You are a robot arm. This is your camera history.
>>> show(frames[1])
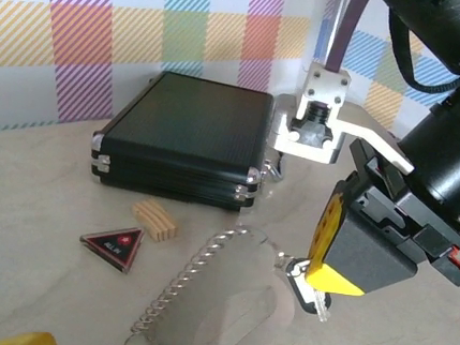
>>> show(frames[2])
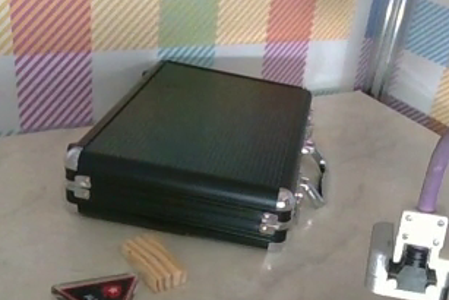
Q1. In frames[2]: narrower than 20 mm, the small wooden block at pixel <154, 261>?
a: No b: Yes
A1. a

